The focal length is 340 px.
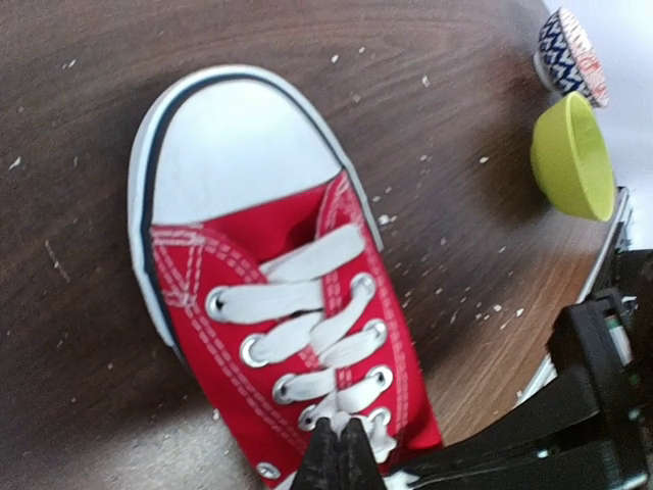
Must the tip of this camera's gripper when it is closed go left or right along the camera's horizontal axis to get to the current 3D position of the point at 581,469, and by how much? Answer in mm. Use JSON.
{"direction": "right", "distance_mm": 73}

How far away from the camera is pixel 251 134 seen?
95mm

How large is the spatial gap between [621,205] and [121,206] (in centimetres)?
61.7

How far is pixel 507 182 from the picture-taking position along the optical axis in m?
0.235

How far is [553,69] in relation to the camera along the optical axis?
25.6cm

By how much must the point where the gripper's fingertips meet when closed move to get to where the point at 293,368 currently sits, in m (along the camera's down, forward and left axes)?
(-0.019, 0.007, 0.014)

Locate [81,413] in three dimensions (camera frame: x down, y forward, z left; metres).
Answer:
(0.061, 0.099, 0.099)

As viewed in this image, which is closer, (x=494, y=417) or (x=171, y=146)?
(x=171, y=146)

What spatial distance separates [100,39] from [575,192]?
1.010ft

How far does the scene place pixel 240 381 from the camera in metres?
0.091

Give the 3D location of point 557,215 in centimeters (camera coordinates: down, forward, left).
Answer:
(-3.8, 27.9, -21.1)

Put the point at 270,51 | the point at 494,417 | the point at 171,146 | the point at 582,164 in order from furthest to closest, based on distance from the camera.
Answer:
the point at 582,164 → the point at 494,417 → the point at 270,51 → the point at 171,146

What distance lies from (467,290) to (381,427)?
12.2 centimetres

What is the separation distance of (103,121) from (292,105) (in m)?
0.079

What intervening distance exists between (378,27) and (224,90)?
143 millimetres

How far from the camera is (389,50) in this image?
18.4cm

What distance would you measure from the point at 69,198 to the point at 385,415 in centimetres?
14.1

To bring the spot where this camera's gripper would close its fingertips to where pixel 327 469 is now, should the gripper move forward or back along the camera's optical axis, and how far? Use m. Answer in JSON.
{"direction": "back", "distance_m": 0.025}

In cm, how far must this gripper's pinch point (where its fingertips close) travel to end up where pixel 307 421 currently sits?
1.2

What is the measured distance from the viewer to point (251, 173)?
0.095 m

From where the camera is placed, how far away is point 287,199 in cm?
10.2

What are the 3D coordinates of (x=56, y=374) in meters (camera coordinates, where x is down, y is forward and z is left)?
(0.045, 0.096, 0.105)

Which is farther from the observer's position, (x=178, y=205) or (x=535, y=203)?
(x=535, y=203)

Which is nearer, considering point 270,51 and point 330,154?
point 330,154

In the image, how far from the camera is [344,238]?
10.5cm

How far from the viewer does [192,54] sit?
0.416ft

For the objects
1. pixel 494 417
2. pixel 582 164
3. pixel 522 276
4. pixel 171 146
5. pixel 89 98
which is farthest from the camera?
pixel 582 164
